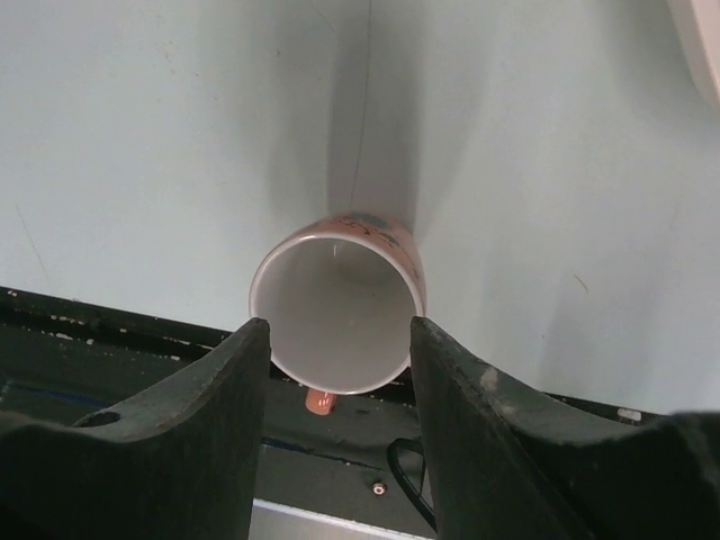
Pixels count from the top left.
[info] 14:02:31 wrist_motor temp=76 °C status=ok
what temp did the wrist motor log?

76 °C

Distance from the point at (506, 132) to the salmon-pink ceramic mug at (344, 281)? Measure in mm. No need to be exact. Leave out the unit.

133

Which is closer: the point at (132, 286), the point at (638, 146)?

point at (638, 146)

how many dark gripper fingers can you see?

there are two gripper fingers.

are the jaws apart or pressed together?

they're apart.

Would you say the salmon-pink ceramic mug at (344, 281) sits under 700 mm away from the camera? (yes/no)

Yes

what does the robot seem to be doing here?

grasping or placing a mug

